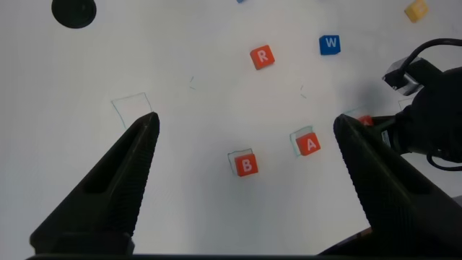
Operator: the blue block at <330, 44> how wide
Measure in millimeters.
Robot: 36
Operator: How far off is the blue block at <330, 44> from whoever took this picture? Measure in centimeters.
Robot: 39.5
